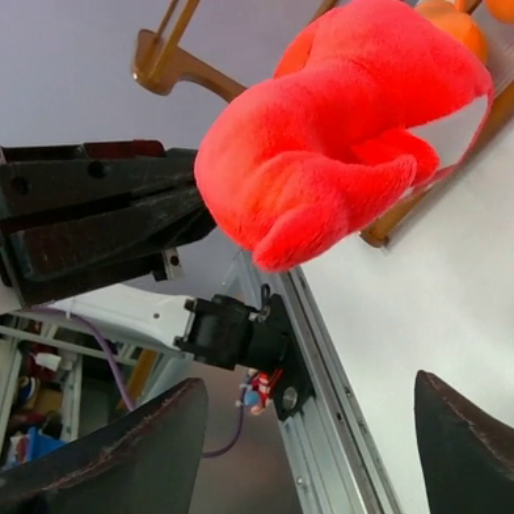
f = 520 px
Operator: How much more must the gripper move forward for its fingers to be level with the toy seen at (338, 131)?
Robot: The toy seen at (338, 131): 8.6 centimeters.
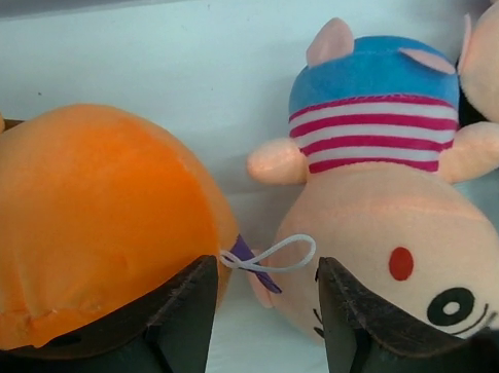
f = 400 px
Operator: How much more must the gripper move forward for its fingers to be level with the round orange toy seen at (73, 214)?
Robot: The round orange toy seen at (73, 214): 0.5 centimeters.
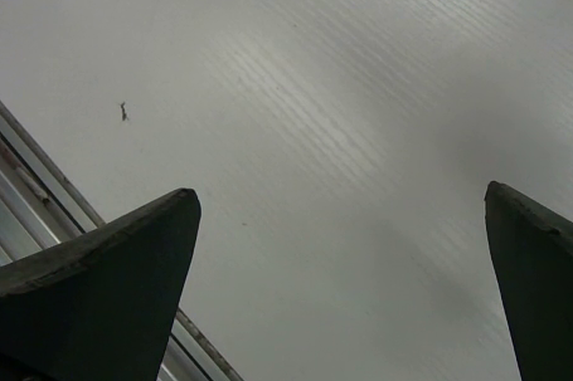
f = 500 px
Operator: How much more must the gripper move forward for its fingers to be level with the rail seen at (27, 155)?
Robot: The rail seen at (27, 155): 14.2 centimeters.
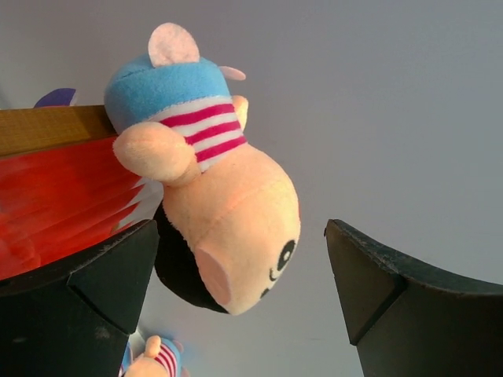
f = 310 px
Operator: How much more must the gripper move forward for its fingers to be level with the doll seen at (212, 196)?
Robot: The doll seen at (212, 196): 2.0 centimeters.
